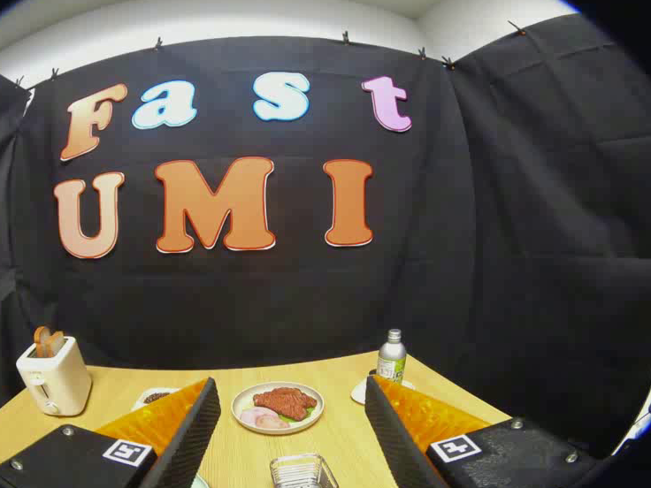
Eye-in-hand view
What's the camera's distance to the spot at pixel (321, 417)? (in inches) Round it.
19 in
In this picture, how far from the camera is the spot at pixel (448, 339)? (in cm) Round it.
95 cm
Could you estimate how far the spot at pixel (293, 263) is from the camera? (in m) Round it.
0.84 m
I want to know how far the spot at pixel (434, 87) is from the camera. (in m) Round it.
0.98 m
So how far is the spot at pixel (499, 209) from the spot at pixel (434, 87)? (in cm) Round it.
62 cm
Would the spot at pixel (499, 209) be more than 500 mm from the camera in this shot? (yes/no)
yes
